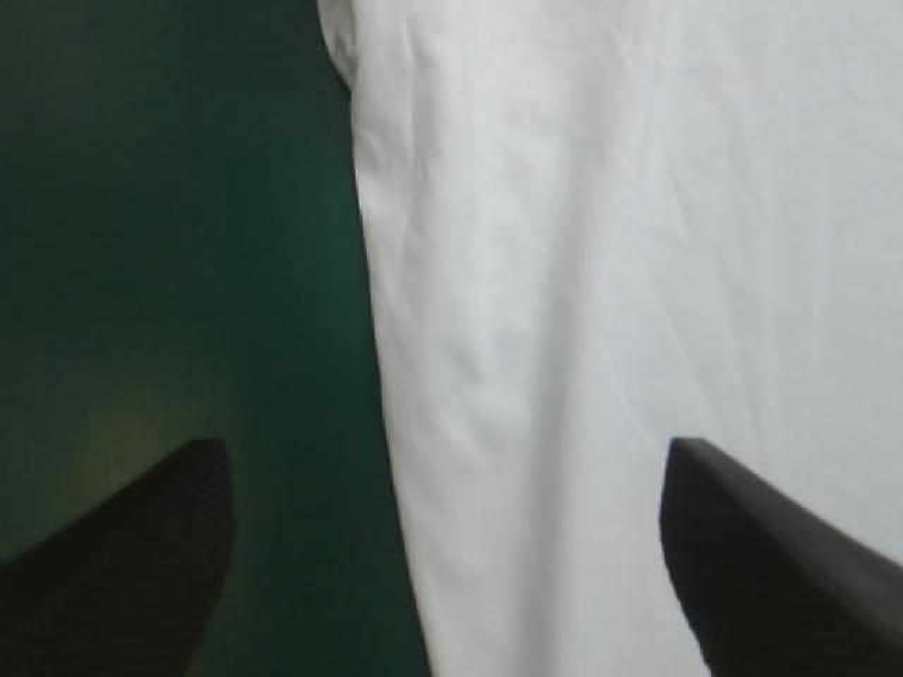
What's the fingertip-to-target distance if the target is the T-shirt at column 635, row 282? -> About 14.2 centimeters straight-line.
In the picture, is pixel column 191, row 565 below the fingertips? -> Yes.
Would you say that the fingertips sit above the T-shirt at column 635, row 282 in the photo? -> No.
